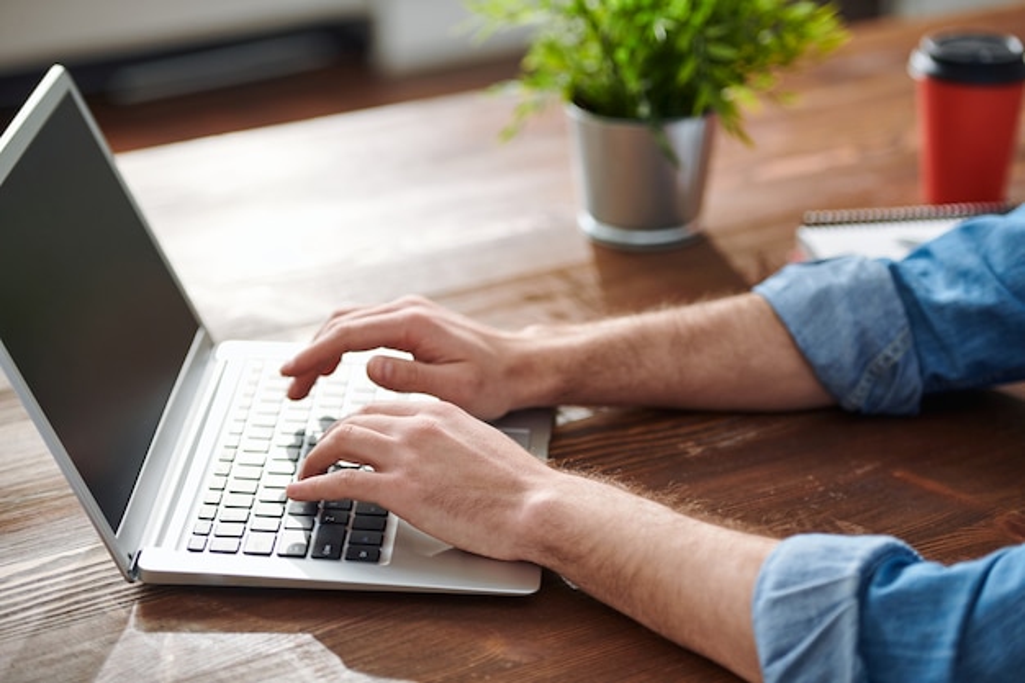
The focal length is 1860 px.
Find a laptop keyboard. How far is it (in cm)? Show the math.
Position in the image: (275, 464)
Edge pixels: (272, 556), (347, 356)
Size in pixels = √((347 − 272)² + (556 − 356)²) = 214 px
True size ≈ 13.8 cm
Distance from the camera = focal length × true size / size in pixels = 1860 × 13.8 / 214 = 119.9 cm
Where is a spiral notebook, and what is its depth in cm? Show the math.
Position in the image: (881, 228)
Edge pixels: (798, 241), (1014, 205)
Size in pixels = √((1014 − 798)² + (241 − 205)²) = 219 px
True size ≈ 17.2 cm
Distance from the camera = focal length × true size / size in pixels = 1860 × 17.2 / 219 = 146.1 cm
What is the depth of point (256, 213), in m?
1.58
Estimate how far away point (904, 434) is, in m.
1.28
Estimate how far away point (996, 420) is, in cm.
129.8
